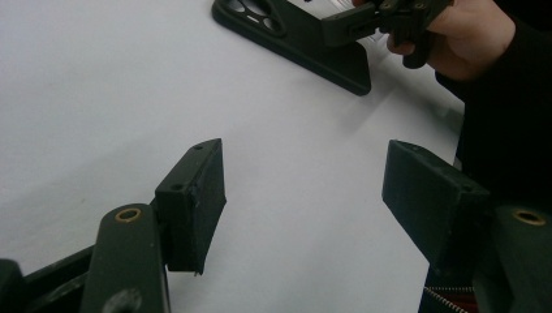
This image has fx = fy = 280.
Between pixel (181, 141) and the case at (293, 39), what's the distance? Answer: 14.9 cm
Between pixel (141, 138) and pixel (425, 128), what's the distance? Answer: 28.5 cm
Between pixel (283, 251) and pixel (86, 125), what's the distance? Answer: 12.6 cm
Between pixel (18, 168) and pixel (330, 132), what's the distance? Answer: 19.4 cm
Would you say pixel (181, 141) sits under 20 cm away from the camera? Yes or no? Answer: Yes
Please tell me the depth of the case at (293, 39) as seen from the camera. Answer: 25.5 cm
